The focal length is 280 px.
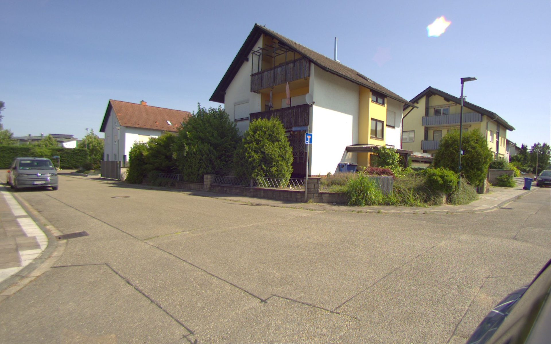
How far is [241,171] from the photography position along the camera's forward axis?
48.8 feet

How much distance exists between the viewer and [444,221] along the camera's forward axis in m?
7.91

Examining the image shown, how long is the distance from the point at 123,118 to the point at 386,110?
36386 millimetres

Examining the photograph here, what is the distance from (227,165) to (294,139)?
4721 millimetres

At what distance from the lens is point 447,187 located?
1150 cm

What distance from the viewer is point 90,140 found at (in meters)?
66.9

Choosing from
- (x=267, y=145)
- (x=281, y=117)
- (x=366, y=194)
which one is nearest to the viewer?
(x=366, y=194)

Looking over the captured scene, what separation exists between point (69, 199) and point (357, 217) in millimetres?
11740

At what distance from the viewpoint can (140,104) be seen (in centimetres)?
4725

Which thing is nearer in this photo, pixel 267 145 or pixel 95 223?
pixel 95 223

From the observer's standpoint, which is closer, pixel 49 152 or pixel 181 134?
pixel 181 134

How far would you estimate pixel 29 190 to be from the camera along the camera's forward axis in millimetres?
16199

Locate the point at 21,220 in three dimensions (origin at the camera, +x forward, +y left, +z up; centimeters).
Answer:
(750, 660, -131)

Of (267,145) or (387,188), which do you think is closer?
(387,188)

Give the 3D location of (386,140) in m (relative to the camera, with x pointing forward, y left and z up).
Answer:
(21.31, -8.54, 2.00)

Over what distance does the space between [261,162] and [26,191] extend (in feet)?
44.2

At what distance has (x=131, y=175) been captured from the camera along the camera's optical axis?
976 inches

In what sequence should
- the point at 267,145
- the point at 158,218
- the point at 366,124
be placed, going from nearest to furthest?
the point at 158,218
the point at 267,145
the point at 366,124

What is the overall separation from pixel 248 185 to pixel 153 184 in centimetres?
1065

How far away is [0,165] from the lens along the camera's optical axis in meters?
49.6

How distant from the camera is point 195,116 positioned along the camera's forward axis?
1988cm

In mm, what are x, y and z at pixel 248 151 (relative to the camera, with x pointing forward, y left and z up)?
(14648, 1171, 853)

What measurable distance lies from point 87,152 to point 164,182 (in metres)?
58.9
